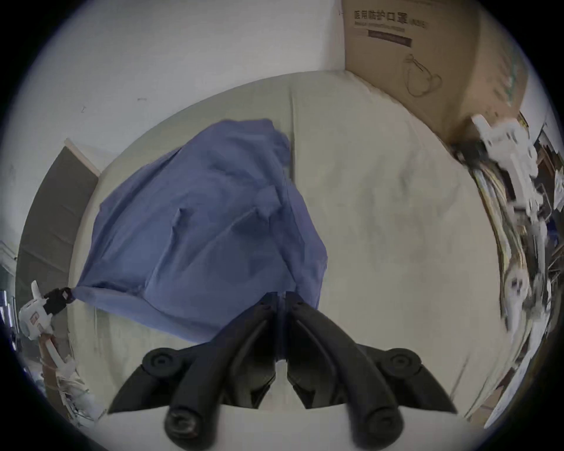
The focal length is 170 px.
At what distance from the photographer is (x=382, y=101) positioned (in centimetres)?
32.4

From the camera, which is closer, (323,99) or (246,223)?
(246,223)

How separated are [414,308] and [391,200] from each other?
0.14 metres

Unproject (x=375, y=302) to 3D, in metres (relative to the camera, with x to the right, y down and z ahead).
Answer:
(0.099, 0.081, 0.146)

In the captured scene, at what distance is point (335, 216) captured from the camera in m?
0.20

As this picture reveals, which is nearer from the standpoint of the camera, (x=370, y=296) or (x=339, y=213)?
(x=370, y=296)

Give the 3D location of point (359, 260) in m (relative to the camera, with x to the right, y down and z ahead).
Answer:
(0.086, 0.038, 0.169)

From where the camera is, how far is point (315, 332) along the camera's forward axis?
63 mm

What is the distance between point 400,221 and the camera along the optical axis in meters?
0.18

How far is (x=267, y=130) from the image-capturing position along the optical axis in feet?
0.92

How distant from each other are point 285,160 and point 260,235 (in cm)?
12.5

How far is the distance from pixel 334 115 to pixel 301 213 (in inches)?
10.13

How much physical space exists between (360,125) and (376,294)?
1.012 feet

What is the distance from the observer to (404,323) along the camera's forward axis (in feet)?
0.42

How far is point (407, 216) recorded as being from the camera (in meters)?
0.18

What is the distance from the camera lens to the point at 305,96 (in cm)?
36.3

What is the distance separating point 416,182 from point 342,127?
17.3 cm

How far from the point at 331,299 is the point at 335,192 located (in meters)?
0.13

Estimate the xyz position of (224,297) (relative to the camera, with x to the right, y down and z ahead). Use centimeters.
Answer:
(-7.0, 8.7, 18.4)

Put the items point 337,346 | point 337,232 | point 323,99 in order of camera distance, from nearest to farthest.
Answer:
point 337,346
point 337,232
point 323,99

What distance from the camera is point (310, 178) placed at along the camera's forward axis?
0.749 ft

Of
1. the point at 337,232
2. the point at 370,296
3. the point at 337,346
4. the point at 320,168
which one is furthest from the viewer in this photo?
the point at 320,168

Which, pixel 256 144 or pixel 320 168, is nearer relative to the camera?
pixel 320 168
